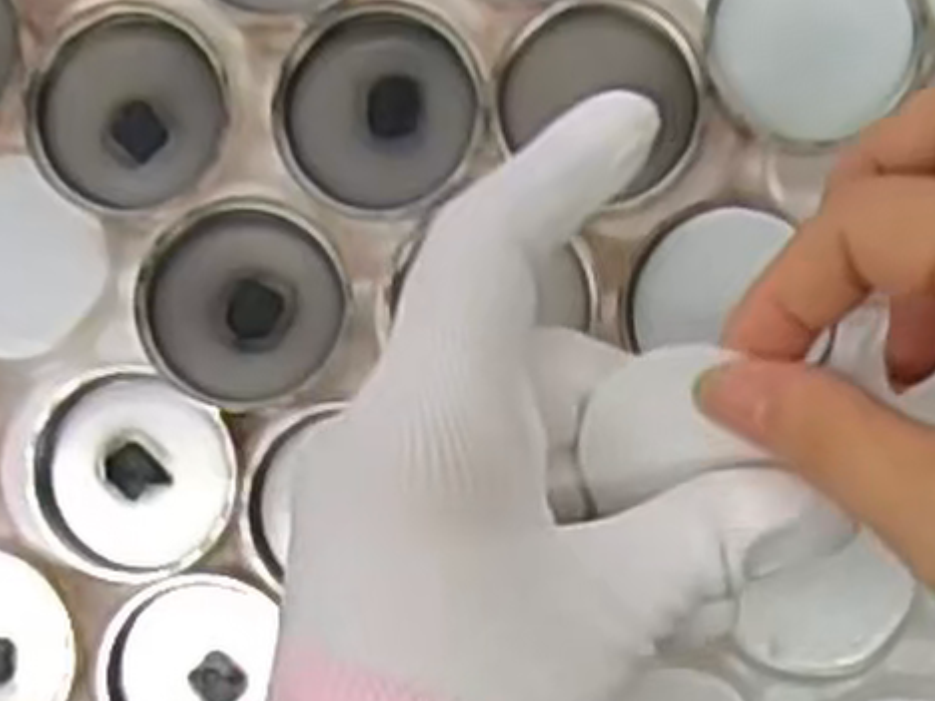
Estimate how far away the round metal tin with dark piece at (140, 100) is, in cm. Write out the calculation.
Edge pixels: (128, 11), (128, 212)
Real size ≈ 4.7 cm
Apparent size = 212 - 11 = 201 px
Focal length ≈ 1570 px
Distance = focal length × real size / apparent size = 1570 × 4.7 / 201 = 36.7 cm
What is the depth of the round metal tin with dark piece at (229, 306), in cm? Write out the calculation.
Edge pixels: (135, 306), (347, 306)
Real size ≈ 4.9 cm
Apparent size = 347 - 135 = 212 px
Distance = focal length × real size / apparent size = 1570 × 4.9 / 212 = 36.3 cm
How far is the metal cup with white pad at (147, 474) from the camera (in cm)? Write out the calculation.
Edge pixels: (134, 371), (134, 580)
Real size ≈ 4.9 cm
Apparent size = 580 - 371 = 209 px
Distance = focal length × real size / apparent size = 1570 × 4.9 / 209 = 36.8 cm
